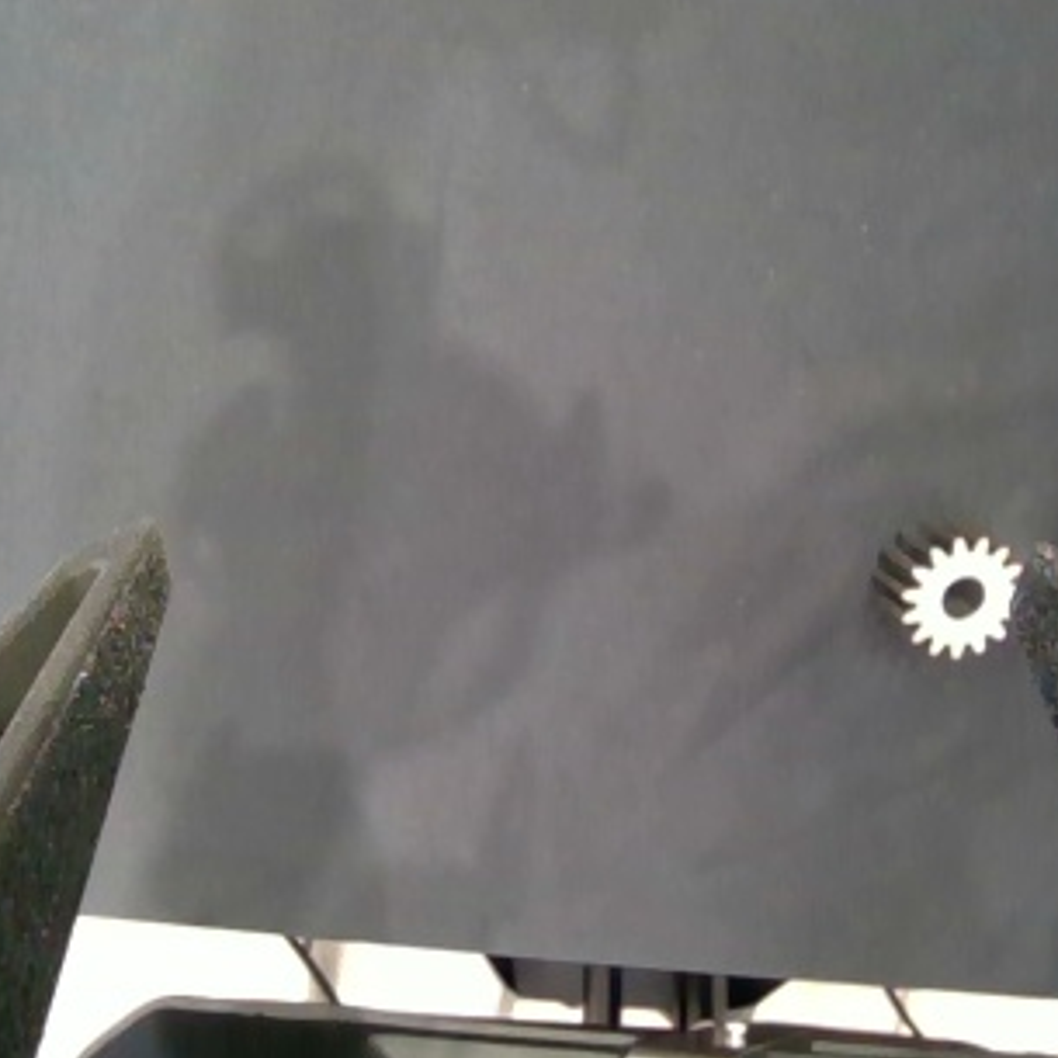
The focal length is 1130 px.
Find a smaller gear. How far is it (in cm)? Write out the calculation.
Pixel: (952, 574)
Opposite edges: (935, 655), (955, 535)
Span in the image = √((955 - 935)² + (655 - 535)²) = 122 px
True span ≈ 4.0 cm
Distance = focal length · true span / span in the image = 1130 · 4.0 / 122 = 37.0 cm
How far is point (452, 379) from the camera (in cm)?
35.5
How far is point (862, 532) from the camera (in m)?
0.385
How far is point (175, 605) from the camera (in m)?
0.369
